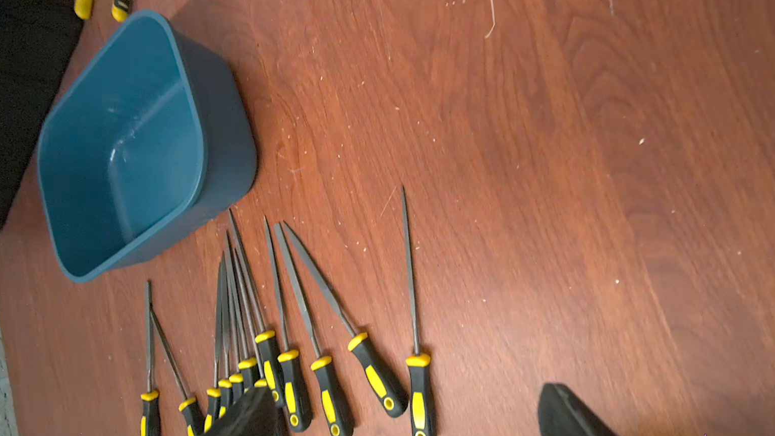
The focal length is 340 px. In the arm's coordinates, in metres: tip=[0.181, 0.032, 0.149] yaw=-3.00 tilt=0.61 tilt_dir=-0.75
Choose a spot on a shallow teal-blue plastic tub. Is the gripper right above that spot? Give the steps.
Shallow teal-blue plastic tub: pixel (147, 150)
Where the gripper would land: (499, 295)
Offset right in the picture ≈ -0.376 m
Offset up in the picture ≈ 0.112 m
Picture right, in the arm's axes = (cos(yaw), sin(yaw)) = (cos(-3.00), sin(-3.00)) = (-0.990, -0.141)
Picture up, in the arm's axes = (-sin(yaw), cos(yaw)) = (0.141, -0.990)
Move = offset right × picture right + offset up × picture up = -0.376 × (-0.990, -0.141) + 0.112 × (0.141, -0.990) = (0.388, -0.058) m
Goal = tip + move = (0.181, 0.032) + (0.388, -0.058) = (0.569, -0.026) m
Distance to move = √(0.388² + (-0.058)²) = 0.392 m
Lined up (within 0.02 m)? 0.392 ≥ 0.02, so no
